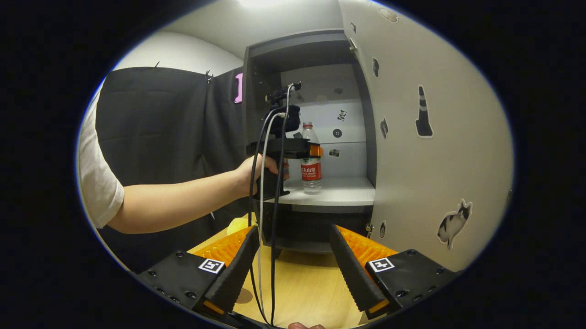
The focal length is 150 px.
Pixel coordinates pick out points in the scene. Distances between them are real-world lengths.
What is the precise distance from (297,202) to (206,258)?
1.104 feet

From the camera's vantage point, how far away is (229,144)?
88.5 cm

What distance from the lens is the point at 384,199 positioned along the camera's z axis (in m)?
0.250

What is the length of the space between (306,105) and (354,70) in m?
0.303

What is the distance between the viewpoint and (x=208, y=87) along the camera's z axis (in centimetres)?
86.2

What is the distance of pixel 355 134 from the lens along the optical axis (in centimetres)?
57.8

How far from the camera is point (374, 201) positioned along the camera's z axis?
0.318 m

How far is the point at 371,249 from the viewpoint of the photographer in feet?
0.287

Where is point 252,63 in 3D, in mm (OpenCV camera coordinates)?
(-149, -427, 381)

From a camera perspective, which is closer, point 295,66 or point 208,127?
point 295,66

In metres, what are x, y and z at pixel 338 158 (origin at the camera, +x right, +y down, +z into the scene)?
(0.194, -0.046, 0.622)

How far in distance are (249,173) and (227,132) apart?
29.24 inches

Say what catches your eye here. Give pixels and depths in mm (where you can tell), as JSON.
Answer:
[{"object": "grey cabinet", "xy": [316, 50]}, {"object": "pale wooden desk", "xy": [311, 288]}, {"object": "white cabinet shelf", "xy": [339, 192], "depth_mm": 425}]

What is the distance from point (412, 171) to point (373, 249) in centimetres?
12.8

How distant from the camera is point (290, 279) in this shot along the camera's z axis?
365 millimetres

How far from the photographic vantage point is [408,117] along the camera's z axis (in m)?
0.138

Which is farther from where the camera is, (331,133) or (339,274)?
(331,133)

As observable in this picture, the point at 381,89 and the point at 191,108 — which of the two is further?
the point at 191,108
